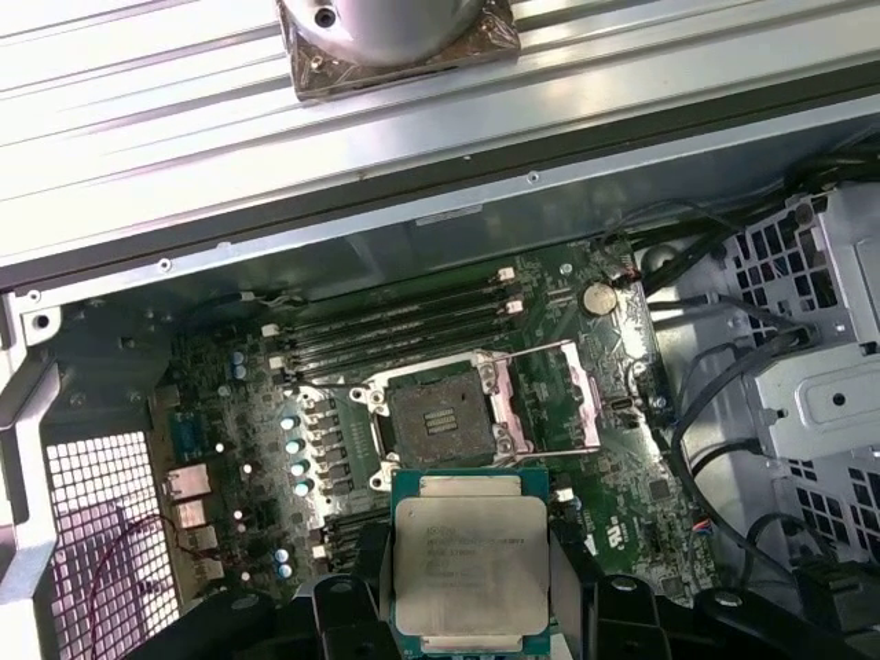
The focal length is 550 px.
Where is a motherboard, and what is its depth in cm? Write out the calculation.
Location: (517, 360)
Edges: (171, 506), (660, 417)
Apparent size = √((660 − 171)² + (506 − 417)²) = 497 px
Actual size ≈ 29.5 cm
Depth = focal length × actual size / apparent size = 550 × 29.5 / 497 = 32.6 cm
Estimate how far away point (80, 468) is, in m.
0.249
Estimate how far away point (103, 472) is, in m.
0.264
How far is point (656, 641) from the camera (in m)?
0.091
